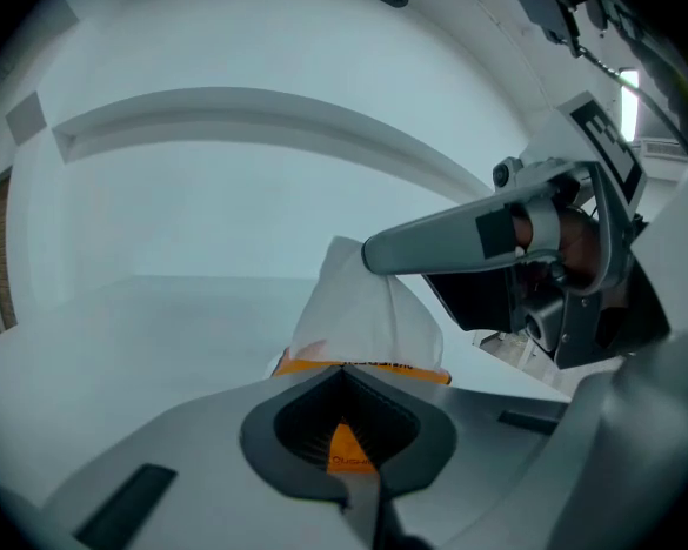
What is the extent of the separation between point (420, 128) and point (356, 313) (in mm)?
1032

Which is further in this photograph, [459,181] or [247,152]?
[459,181]

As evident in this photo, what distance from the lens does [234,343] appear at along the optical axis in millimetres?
253

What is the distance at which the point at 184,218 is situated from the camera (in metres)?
0.551

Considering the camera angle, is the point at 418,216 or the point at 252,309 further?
the point at 418,216

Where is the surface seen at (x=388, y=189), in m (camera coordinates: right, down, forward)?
(0.234, -0.447, 0.867)

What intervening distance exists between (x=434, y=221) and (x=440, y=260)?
0.020 metres

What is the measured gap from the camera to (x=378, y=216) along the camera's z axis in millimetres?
874

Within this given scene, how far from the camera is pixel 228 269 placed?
661 millimetres

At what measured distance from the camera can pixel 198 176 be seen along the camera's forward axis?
541 mm

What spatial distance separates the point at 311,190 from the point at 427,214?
701mm

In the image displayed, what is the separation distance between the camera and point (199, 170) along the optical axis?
538 mm

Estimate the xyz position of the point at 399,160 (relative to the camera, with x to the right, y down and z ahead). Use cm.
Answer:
(30.4, -63.1, 86.1)

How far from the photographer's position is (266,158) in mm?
631

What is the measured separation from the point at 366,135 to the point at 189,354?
3.353 ft

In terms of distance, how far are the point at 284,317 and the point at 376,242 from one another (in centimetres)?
33.5

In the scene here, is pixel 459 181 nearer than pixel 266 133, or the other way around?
pixel 266 133

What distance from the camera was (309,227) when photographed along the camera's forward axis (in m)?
0.757

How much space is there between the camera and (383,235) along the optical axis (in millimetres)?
104

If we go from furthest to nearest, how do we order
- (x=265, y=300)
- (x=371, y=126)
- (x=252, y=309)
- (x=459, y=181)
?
(x=459, y=181), (x=371, y=126), (x=265, y=300), (x=252, y=309)

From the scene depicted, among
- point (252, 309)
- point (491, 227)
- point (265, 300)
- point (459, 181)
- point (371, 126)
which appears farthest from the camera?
point (459, 181)

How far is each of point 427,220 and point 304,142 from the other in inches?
32.96

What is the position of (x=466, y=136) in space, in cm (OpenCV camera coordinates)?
(78.4, -88.9, 84.3)
